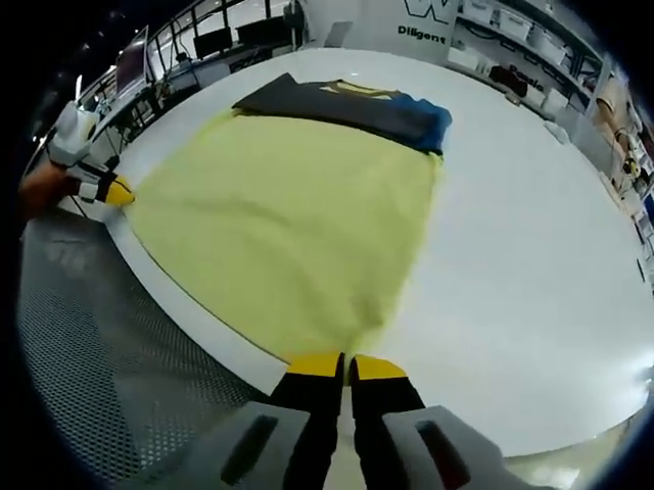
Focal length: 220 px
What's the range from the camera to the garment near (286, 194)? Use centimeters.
around 18.0 cm
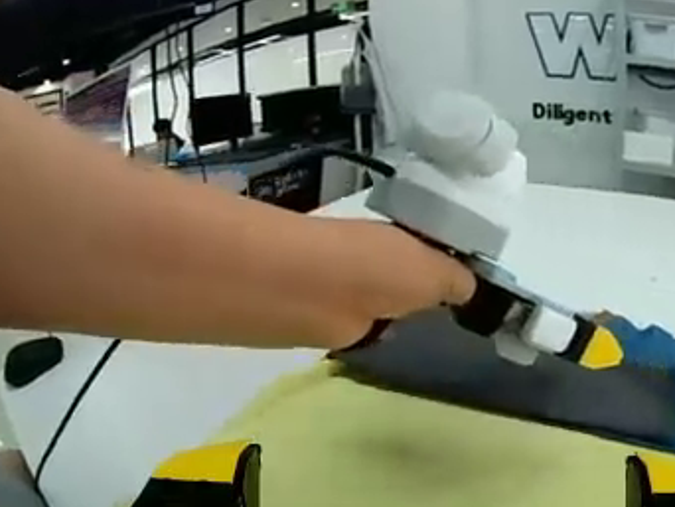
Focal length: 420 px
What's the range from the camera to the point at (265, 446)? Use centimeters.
around 29.0 cm
